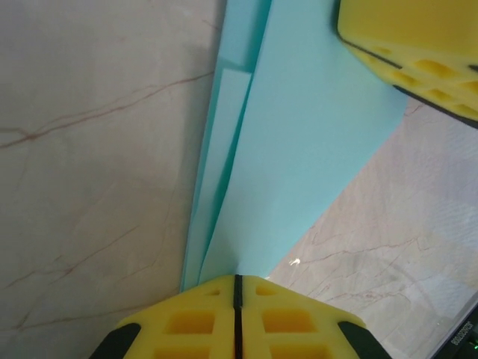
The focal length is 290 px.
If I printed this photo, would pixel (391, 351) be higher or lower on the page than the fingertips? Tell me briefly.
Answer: Pixel (391, 351) is lower in the photo.
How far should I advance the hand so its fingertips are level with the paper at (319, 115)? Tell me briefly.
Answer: 26 mm more.
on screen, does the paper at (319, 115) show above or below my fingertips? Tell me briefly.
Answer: The paper at (319, 115) appears above the fingertips in the shot.
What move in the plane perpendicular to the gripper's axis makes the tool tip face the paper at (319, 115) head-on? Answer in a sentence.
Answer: It needs 27 mm right and 50 mm up.
